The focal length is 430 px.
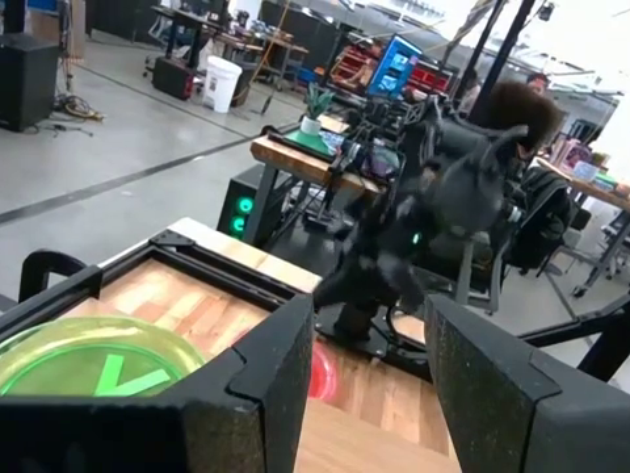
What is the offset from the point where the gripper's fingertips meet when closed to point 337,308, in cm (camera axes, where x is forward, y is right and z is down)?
(61.8, 2.4, 10.2)

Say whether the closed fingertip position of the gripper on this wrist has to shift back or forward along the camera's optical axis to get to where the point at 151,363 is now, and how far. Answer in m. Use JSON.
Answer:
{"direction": "forward", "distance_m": 0.234}

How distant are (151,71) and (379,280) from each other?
5.710 m

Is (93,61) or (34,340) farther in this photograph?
(93,61)

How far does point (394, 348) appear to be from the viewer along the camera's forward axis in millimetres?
678

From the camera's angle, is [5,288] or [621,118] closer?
[5,288]

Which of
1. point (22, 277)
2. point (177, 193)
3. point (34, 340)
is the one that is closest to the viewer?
point (34, 340)

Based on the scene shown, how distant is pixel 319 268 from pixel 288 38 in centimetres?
365.8

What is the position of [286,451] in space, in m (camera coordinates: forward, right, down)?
(0.074, -0.005, 0.037)

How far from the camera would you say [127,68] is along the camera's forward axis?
17.553 feet

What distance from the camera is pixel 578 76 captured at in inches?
165.24

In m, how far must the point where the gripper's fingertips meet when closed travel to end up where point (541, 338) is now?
0.612

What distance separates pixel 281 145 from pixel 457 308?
1721 mm

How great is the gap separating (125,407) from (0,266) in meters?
2.216

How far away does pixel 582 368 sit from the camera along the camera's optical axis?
0.622 meters

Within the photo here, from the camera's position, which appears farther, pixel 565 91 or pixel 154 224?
pixel 565 91

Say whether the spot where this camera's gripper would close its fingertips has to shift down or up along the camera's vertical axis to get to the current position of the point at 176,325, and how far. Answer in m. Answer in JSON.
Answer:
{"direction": "down", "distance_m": 0.105}

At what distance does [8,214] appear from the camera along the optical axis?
2.151m

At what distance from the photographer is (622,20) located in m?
3.890

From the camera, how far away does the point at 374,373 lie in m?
0.644

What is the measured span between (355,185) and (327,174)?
11.7 centimetres

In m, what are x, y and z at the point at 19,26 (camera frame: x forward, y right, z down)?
(3.476, -2.348, -1.664)

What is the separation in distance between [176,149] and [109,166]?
2.528ft

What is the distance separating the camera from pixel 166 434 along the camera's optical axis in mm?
35

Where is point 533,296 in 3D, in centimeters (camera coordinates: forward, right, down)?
(325.9, 172.8, 47.2)

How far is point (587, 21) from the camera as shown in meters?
4.015

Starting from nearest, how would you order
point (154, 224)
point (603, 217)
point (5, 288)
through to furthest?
point (5, 288) → point (154, 224) → point (603, 217)
